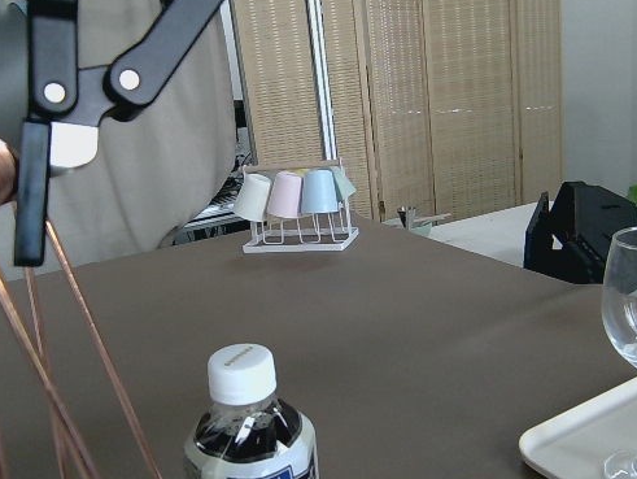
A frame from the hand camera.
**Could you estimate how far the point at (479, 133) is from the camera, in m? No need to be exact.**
approx. 2.39 m

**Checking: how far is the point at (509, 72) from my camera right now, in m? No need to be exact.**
approx. 2.40 m

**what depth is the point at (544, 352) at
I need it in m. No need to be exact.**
approx. 0.69 m

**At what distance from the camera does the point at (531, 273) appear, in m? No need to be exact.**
approx. 0.95 m

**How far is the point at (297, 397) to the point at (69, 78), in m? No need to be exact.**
approx. 0.53 m

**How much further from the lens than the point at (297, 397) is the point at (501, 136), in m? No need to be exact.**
approx. 1.78 m

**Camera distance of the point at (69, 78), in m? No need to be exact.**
approx. 0.18 m

